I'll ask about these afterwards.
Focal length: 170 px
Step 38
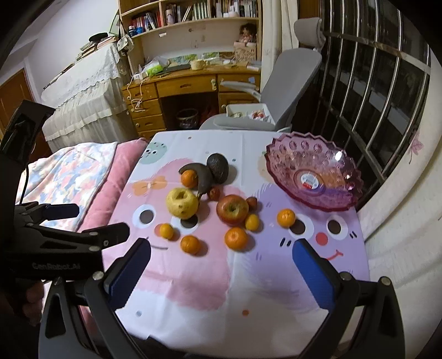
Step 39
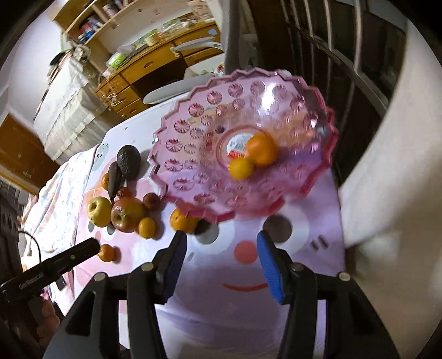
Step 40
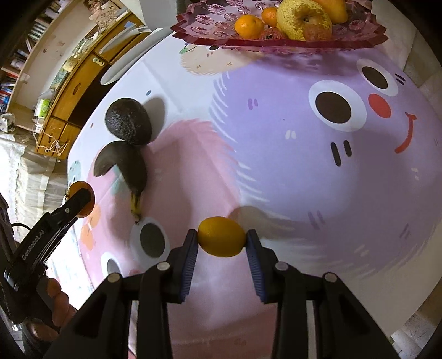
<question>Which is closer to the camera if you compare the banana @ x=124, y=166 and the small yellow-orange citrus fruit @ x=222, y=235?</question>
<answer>small yellow-orange citrus fruit</answer>
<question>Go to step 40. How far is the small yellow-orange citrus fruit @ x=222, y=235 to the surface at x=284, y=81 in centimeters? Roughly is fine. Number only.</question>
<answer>17</answer>
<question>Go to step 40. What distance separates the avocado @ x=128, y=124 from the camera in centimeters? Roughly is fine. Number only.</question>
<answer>17</answer>
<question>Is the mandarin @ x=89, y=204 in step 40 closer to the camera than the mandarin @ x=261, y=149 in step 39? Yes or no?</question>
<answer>yes</answer>
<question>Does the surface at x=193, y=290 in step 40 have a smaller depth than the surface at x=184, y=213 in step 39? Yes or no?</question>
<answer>yes</answer>
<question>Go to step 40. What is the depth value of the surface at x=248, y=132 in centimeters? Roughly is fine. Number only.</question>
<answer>16</answer>
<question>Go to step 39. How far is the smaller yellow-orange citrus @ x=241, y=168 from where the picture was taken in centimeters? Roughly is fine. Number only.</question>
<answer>22</answer>
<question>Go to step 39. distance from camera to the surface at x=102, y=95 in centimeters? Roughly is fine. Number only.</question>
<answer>101</answer>
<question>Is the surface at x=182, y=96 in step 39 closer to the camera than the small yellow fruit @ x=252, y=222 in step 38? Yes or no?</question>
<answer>no</answer>
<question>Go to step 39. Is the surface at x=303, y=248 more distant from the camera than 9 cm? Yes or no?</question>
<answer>yes</answer>
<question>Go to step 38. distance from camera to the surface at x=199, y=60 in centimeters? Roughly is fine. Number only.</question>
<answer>100</answer>
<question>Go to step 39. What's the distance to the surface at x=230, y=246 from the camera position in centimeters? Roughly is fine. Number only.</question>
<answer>22</answer>
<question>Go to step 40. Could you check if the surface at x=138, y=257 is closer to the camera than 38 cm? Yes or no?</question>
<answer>yes</answer>
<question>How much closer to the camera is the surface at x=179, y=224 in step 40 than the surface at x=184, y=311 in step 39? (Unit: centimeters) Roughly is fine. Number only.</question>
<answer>4</answer>
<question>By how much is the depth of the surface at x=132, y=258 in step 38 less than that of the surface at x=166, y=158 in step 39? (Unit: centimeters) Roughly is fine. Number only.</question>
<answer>17</answer>
